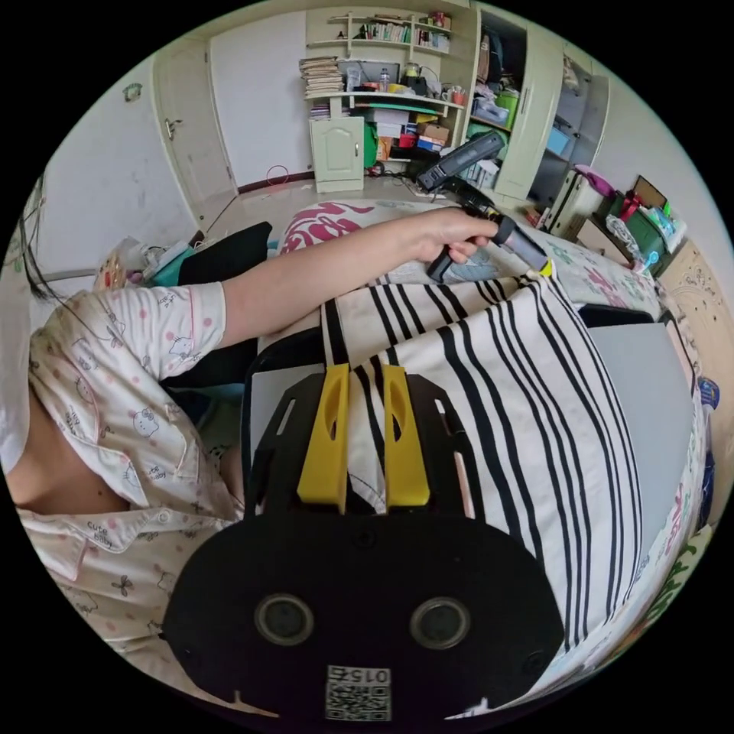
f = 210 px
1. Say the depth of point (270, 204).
199.1 cm
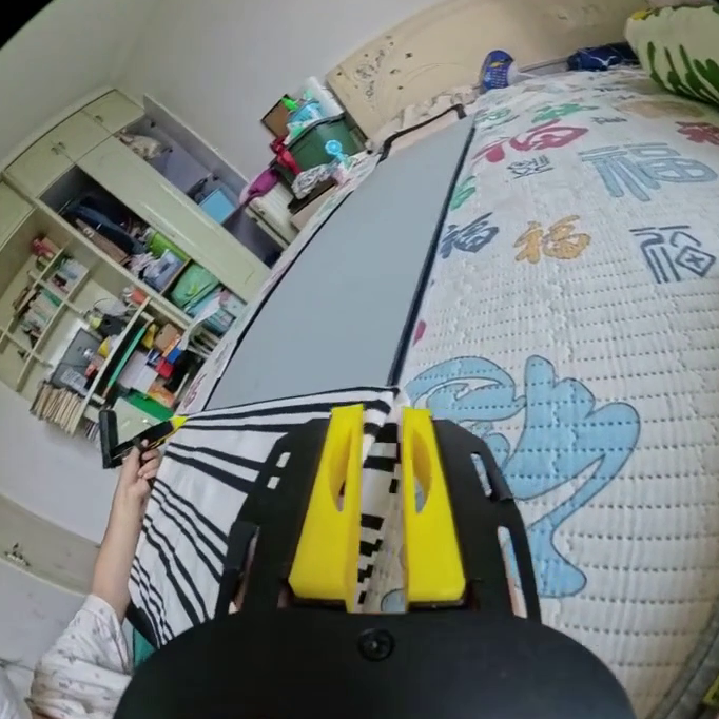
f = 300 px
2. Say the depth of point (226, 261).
351.7 cm
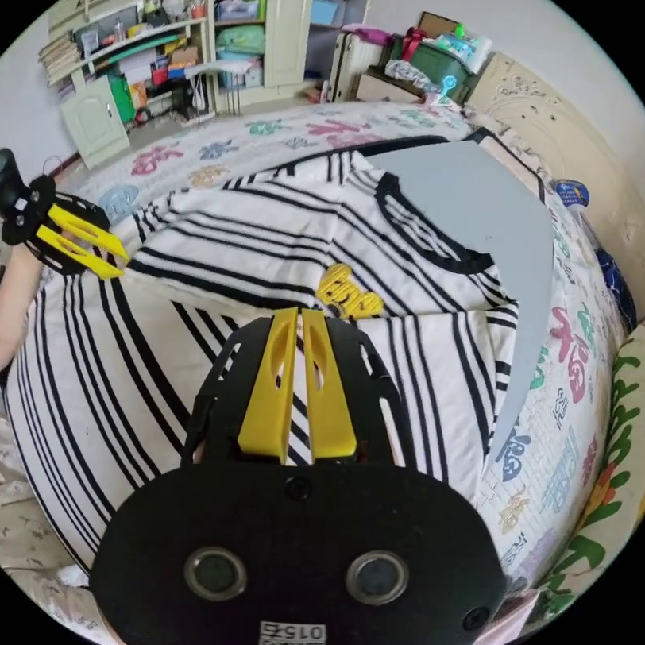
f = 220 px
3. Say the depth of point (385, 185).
43.1 cm
